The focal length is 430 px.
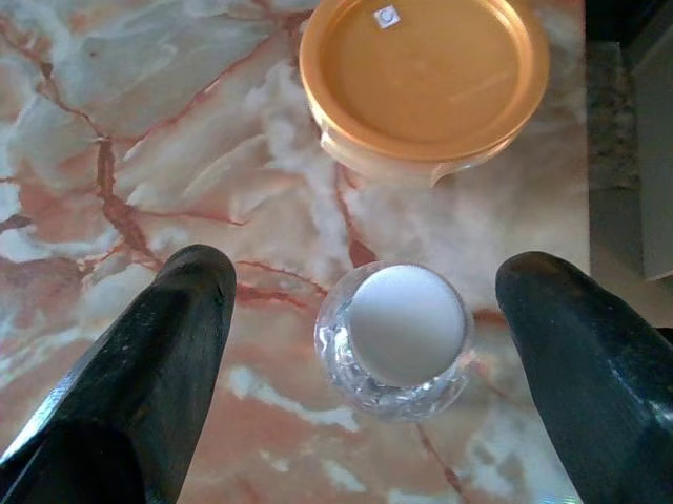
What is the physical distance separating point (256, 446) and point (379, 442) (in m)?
0.07

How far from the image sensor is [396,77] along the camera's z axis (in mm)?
235

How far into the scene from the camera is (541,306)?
0.08 meters

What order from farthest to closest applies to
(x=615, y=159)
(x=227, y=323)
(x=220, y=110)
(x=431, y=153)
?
(x=615, y=159)
(x=220, y=110)
(x=431, y=153)
(x=227, y=323)

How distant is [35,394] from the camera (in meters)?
0.24

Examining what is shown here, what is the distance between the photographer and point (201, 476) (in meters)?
0.23

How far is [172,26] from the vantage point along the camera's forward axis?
0.33 m

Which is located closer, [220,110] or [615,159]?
[220,110]

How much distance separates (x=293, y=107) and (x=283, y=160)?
0.04 meters

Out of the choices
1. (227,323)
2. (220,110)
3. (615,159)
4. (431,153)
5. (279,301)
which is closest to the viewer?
(227,323)

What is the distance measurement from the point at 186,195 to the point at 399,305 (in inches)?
8.30

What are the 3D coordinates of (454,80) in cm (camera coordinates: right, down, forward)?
(6.3, -9.3, 23.3)

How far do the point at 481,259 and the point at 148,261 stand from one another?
205mm

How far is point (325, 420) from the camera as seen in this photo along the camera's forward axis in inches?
9.09

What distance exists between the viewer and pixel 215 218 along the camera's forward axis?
0.27m

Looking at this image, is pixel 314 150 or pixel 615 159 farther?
pixel 615 159

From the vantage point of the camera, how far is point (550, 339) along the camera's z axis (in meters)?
0.08

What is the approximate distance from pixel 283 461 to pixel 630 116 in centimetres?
116.0

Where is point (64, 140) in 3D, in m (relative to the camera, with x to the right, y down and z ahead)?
(-0.196, -0.079, 0.302)

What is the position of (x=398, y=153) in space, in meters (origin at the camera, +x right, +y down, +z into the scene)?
(0.029, -0.048, 0.212)

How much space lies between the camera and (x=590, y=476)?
6.8cm

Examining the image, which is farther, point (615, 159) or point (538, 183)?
point (615, 159)

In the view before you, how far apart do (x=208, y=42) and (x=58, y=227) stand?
0.566ft
